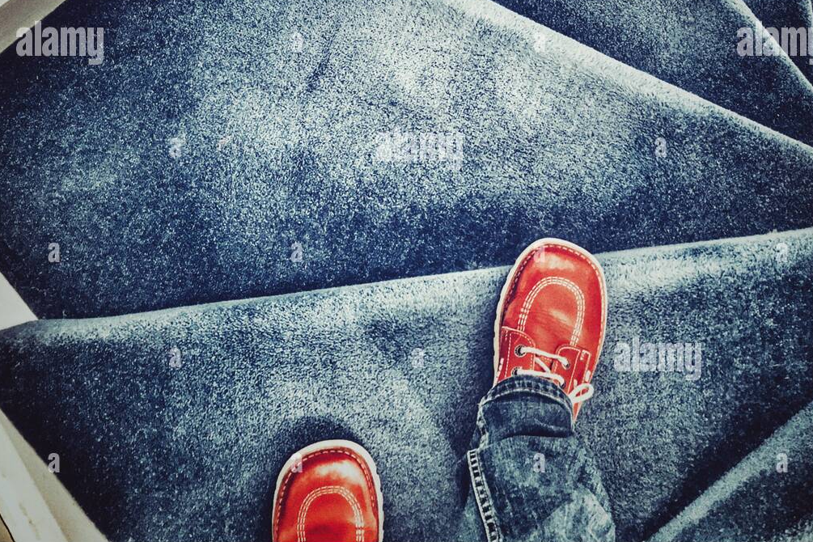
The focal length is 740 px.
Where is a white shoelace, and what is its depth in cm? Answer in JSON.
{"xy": [549, 374], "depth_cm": 67.7}
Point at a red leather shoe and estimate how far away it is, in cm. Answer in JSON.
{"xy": [552, 318], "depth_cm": 69.1}
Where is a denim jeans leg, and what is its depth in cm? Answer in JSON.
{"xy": [531, 472], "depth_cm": 64.0}
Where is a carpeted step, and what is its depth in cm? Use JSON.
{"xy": [328, 133], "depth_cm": 69.0}
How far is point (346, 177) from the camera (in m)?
0.685
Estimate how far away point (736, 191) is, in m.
0.679
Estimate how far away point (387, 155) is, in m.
0.686
